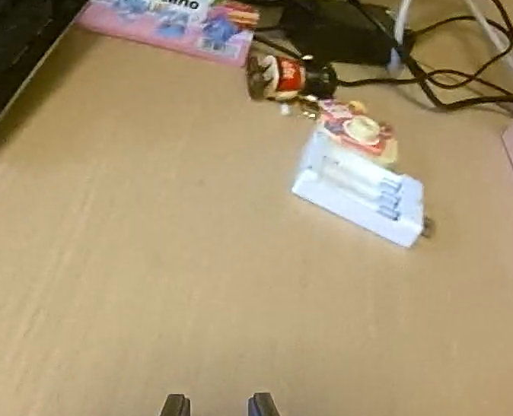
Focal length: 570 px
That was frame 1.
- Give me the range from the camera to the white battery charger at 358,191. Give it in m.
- 0.324 m.
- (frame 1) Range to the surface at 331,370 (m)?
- 0.247 m.
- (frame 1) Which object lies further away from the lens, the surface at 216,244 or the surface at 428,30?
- The surface at 428,30.
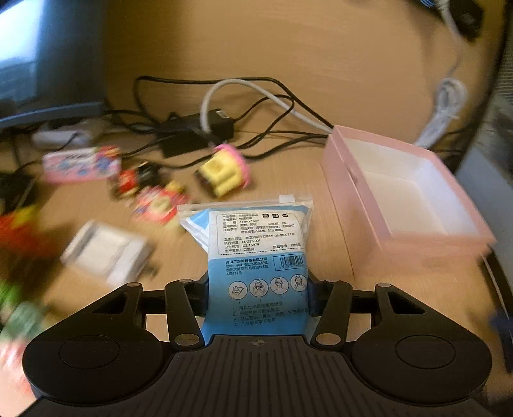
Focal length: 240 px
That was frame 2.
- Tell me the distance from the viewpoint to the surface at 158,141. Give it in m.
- 0.294 m.
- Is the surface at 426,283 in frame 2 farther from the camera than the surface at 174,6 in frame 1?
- No.
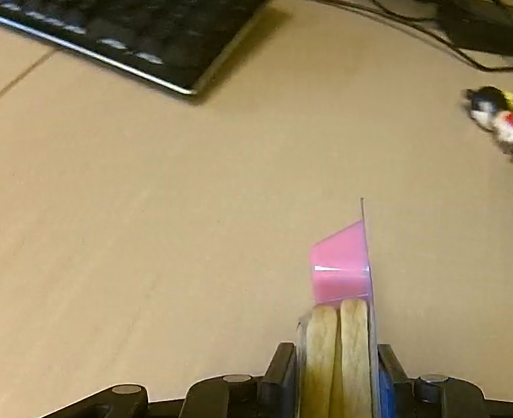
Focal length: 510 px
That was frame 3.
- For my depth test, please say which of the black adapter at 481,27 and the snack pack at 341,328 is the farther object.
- The black adapter.
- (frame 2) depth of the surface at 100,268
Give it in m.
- 0.177 m.
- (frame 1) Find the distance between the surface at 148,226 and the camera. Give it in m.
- 0.267 m.
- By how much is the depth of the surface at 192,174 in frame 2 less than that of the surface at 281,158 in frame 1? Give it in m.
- 0.048 m.
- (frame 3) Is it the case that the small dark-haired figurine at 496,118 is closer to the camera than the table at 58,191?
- No.
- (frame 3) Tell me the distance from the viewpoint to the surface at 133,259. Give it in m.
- 0.235 m.
